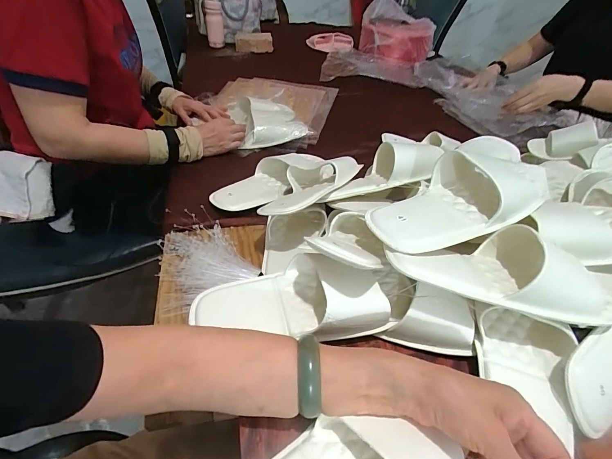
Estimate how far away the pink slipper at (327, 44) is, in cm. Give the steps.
Edge pixels: (306, 44), (353, 38)
Physical size across the view ~ 22.1 cm
Apparent size = sqrt((353 - 306)**2 + (44 - 38)**2) = 47 px
Focal length ~ 320 px
Depth = focal length * physical size / apparent size = 320 * 22.1 / 47 = 150.5 cm
